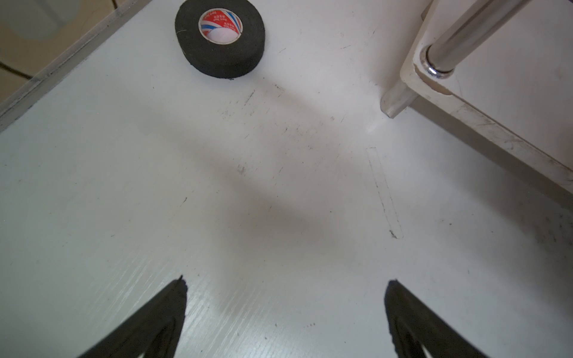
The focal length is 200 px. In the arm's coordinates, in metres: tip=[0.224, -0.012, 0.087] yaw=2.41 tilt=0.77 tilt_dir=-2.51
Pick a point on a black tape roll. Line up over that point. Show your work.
Black tape roll: pixel (223, 61)
Spot straight below the gripper: (267, 267)
Offset right in the image ~ -0.047 m
Offset up in the image ~ 0.177 m
Image right, in the arm's axes = (cos(yaw), sin(yaw)) = (cos(2.41), sin(2.41)) = (-0.744, 0.668)
Image up, in the arm's axes = (-sin(yaw), cos(yaw)) = (-0.668, -0.744)
Move = offset right * image right + offset up * image up = -0.047 * (-0.744, 0.668) + 0.177 * (-0.668, -0.744) = (-0.083, -0.163) m
New position = tip + move = (0.224, -0.012) + (-0.083, -0.163) = (0.141, -0.175) m
Length of the move = sqrt((-0.083)**2 + (-0.163)**2) = 0.183 m
Already lined up (within 0.02 m)? 0.183 >= 0.02, so no
